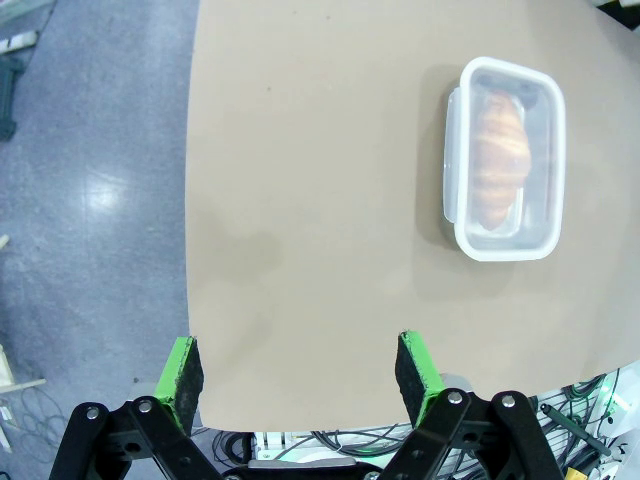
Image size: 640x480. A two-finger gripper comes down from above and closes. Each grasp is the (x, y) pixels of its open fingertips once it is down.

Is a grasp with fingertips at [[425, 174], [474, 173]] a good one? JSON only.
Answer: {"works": true}

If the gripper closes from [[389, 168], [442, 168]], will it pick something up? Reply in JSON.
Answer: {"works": false, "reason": "finger_hits_object"}

